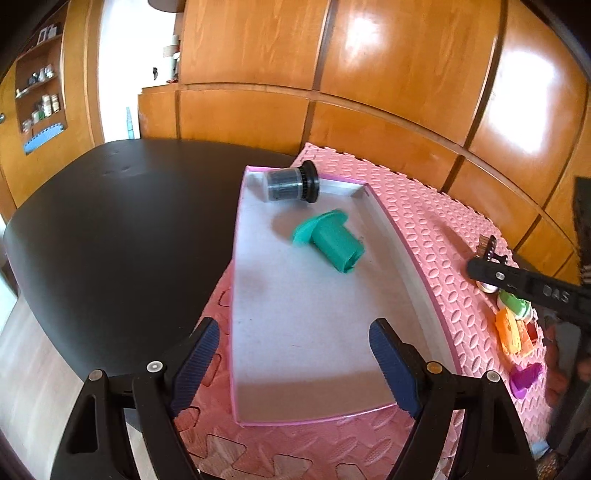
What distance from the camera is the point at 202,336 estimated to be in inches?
3.52

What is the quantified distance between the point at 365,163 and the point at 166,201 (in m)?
0.413

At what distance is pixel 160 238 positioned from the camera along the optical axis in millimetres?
259

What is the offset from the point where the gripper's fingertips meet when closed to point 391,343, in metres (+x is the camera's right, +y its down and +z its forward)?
(0.042, 0.002, -0.044)

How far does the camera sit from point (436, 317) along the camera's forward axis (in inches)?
7.23

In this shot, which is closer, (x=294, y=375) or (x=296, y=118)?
(x=294, y=375)

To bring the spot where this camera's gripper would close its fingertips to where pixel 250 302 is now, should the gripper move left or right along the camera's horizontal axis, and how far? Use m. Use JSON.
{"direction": "left", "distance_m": 0.037}

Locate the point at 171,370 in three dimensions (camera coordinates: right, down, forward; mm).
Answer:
(-44, 41, 66)

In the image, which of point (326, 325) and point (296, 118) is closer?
point (326, 325)

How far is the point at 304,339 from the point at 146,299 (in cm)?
16.4

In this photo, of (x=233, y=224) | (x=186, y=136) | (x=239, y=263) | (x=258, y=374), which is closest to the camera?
(x=258, y=374)

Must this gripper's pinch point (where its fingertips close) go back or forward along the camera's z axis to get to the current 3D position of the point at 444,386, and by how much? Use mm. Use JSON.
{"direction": "back", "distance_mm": 74}

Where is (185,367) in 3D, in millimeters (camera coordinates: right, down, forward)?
(-40, 41, 70)

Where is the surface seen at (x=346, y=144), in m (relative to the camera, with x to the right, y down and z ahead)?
(0.122, -0.265, 0.478)

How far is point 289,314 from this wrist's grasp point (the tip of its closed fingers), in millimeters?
58

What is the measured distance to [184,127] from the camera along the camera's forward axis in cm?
52.5

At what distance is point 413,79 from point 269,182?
40.9cm

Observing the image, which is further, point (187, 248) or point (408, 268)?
point (187, 248)

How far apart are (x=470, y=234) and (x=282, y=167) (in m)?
0.425

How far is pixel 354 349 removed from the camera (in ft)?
0.574

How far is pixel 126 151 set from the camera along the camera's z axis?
462 mm

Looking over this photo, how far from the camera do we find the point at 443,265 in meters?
0.282

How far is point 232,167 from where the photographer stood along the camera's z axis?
1.374ft

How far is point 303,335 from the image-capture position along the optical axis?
0.580 feet

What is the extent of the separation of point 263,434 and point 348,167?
45.5 cm

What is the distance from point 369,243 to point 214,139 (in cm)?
51.4

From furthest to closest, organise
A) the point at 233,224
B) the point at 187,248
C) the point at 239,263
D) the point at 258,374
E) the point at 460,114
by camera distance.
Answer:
the point at 460,114 → the point at 233,224 → the point at 187,248 → the point at 239,263 → the point at 258,374
